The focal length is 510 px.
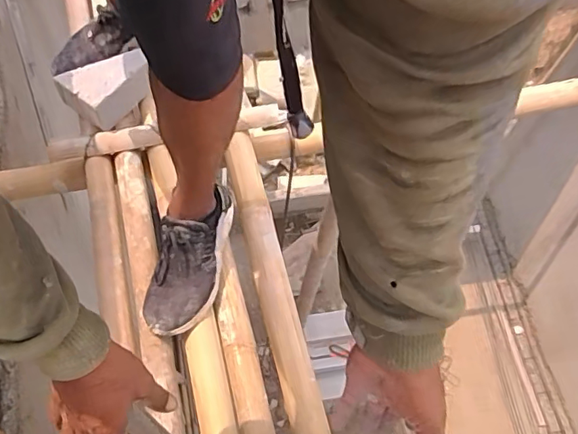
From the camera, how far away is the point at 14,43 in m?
1.530

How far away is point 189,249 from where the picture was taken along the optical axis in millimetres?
840

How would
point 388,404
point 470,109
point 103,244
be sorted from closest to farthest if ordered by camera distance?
point 470,109 < point 388,404 < point 103,244

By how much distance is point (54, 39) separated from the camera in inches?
82.69

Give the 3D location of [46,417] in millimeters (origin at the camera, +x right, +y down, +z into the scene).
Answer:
(-500, 414, 947)

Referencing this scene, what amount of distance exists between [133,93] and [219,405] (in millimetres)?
662

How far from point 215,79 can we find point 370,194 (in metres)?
0.305

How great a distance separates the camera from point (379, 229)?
1.134ft

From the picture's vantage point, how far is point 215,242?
882 millimetres

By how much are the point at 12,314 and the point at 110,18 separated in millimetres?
882

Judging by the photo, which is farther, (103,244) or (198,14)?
(103,244)

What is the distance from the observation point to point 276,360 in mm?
844

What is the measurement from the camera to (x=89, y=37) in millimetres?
1093

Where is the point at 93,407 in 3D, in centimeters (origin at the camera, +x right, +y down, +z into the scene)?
(-17.7, 17.2, 42.1)

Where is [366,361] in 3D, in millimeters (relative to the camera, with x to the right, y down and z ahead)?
(68, 133, 454)

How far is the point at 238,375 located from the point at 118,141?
0.524 meters

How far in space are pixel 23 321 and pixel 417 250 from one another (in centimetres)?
28.5

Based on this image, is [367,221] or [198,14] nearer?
[367,221]

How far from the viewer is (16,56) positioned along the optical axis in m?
1.527

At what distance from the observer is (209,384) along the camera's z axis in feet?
2.678

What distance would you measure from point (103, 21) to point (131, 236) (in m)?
0.457

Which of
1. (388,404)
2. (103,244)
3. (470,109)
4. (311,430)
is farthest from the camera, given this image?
(103,244)
